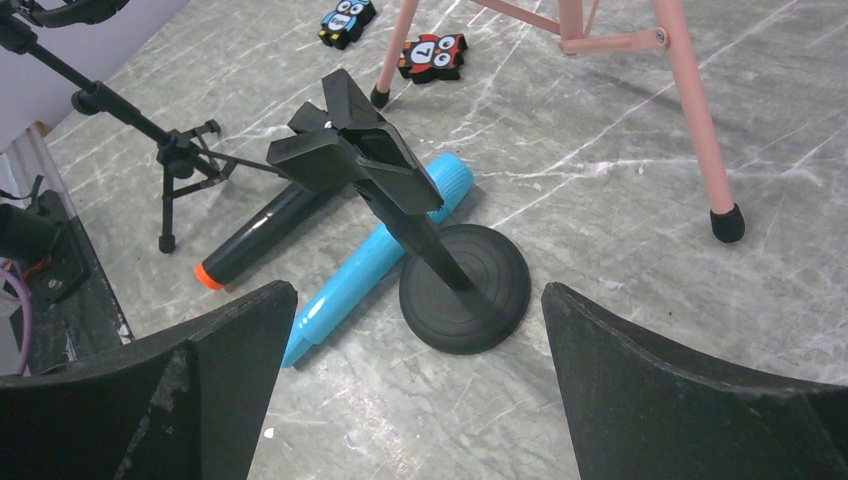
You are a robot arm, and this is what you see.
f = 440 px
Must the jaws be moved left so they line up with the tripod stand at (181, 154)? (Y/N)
Y

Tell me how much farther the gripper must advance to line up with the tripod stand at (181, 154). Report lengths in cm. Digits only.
26.8

